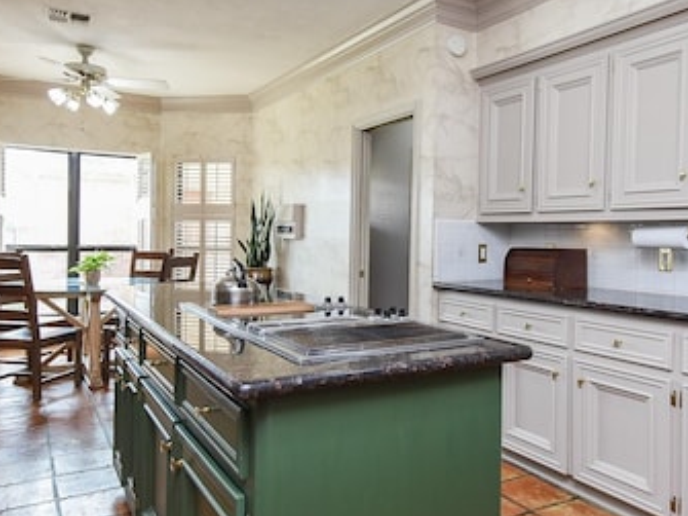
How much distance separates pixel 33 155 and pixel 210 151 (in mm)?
1697

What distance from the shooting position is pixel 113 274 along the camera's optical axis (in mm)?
6968

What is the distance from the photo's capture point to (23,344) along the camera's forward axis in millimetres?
4395

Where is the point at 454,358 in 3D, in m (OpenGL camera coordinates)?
(0.26, -0.24, -1.44)

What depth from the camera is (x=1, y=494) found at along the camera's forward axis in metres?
2.92

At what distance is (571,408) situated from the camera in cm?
278

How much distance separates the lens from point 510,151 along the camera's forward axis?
3515 millimetres

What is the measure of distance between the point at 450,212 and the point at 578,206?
0.84 metres

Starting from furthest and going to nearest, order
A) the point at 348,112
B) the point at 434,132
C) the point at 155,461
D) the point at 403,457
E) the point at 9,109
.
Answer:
1. the point at 9,109
2. the point at 348,112
3. the point at 434,132
4. the point at 155,461
5. the point at 403,457

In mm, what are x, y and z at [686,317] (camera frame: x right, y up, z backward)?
(1281, -222, -2252)

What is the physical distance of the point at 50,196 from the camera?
21.4 feet

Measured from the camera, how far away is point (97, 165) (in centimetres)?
673

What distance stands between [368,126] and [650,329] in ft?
8.36

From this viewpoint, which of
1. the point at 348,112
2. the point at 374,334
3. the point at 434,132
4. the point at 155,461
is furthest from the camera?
the point at 348,112

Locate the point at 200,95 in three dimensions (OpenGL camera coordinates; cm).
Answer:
(-148, 169, -663)

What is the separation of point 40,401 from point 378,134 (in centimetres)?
299

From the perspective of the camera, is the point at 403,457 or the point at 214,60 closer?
the point at 403,457

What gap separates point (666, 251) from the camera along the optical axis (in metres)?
2.93

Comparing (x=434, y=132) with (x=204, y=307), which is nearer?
(x=204, y=307)

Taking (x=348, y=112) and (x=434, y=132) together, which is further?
(x=348, y=112)

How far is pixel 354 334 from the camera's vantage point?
5.62ft

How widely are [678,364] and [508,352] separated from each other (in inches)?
45.9

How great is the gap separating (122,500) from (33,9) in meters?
3.23
